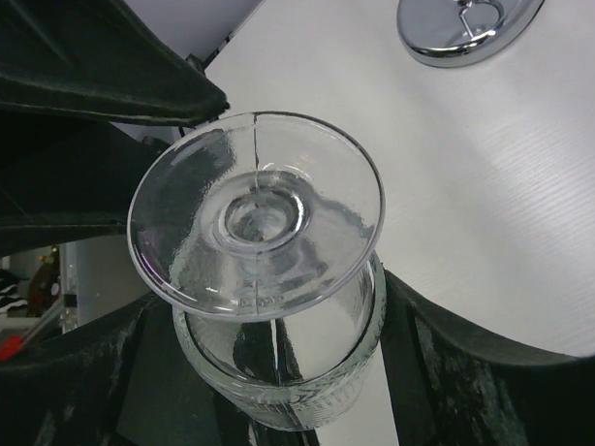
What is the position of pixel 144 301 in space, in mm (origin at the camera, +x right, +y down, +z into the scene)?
(-45, 23, 111)

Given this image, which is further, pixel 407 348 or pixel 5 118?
pixel 5 118

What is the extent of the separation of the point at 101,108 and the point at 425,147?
0.35 metres

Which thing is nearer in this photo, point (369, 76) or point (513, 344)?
point (513, 344)

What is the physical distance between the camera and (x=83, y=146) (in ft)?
0.49

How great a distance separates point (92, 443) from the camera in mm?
73

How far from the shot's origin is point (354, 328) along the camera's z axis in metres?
0.10

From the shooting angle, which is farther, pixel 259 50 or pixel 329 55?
pixel 259 50

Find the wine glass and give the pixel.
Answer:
[254,220]

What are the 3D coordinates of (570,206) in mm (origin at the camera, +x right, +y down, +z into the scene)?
(220, -14, 302)

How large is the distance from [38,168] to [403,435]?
0.502 feet

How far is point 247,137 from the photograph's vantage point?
0.303 ft

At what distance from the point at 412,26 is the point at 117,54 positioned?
15.78 inches

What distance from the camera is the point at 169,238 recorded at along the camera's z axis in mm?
83

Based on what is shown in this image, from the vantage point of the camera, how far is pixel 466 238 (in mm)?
348

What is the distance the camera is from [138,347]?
93mm

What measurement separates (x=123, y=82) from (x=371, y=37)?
0.44 metres

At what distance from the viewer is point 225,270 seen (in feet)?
0.26
